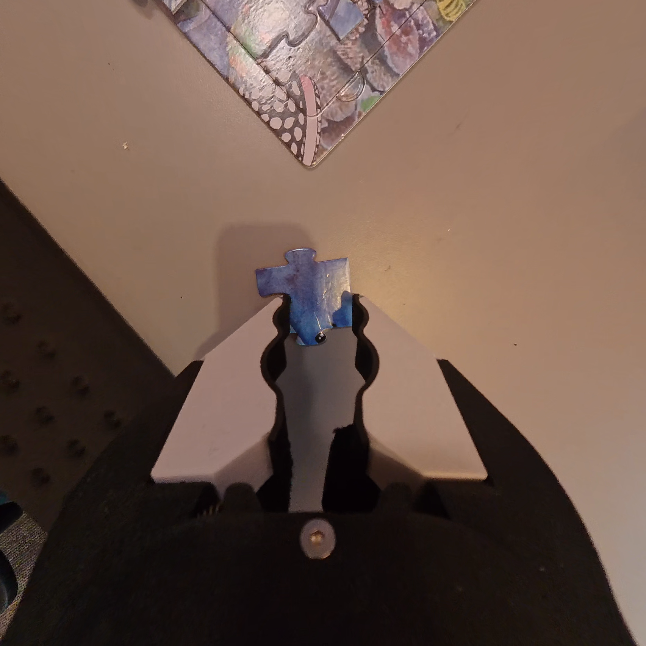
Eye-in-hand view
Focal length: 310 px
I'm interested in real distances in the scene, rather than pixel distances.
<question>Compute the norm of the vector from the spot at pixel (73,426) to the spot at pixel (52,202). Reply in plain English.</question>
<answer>The distance is about 10.9 centimetres.</answer>
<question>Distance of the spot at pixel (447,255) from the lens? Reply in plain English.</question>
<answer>I'd estimate 15.3 centimetres.</answer>
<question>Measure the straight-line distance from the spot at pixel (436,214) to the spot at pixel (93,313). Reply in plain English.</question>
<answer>Roughly 17.3 centimetres.</answer>
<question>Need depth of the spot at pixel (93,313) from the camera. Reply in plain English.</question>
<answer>Maybe 14.6 centimetres.</answer>
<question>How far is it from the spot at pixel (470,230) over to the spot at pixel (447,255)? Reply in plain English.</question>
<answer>I get 1.6 centimetres.</answer>
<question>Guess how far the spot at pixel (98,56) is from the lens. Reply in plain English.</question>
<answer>Roughly 14.2 centimetres.</answer>
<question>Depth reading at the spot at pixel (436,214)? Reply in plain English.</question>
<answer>Estimated at 15.0 centimetres.</answer>
